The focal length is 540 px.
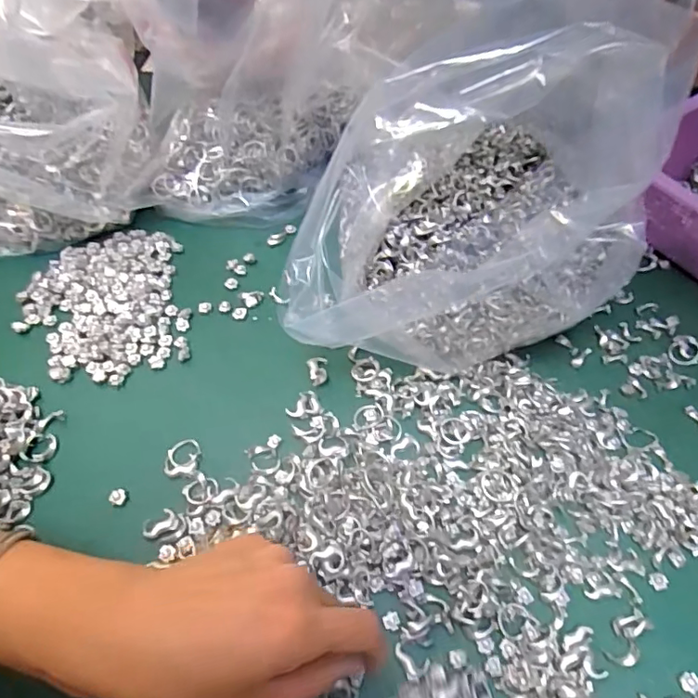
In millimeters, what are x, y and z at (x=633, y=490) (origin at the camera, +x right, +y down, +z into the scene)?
(179, 89, 326)

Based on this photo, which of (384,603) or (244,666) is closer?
(244,666)

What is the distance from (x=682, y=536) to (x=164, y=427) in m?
0.337

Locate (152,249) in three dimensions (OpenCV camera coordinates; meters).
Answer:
(-0.160, -0.081, 0.459)

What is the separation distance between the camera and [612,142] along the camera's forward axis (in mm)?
338

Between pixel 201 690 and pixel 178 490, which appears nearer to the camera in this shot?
pixel 201 690

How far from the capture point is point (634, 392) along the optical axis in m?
0.379

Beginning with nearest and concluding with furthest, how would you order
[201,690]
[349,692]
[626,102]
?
[201,690] < [349,692] < [626,102]

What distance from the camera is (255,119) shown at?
0.473 m

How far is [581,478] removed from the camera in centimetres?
33.0

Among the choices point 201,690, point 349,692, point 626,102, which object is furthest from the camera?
point 626,102

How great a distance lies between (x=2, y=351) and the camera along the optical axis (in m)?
0.407

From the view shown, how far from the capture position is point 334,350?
0.401m

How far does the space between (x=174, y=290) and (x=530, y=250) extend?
0.908 feet

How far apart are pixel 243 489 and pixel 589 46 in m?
0.315

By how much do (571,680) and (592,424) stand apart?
0.160m

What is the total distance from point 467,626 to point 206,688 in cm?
14.9

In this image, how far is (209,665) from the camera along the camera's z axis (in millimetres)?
207

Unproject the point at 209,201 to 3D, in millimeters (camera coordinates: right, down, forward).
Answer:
(-117, -124, 470)

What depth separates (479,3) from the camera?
581 millimetres

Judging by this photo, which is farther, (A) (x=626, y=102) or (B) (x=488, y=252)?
(B) (x=488, y=252)

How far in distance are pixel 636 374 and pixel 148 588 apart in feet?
1.134

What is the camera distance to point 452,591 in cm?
30.2
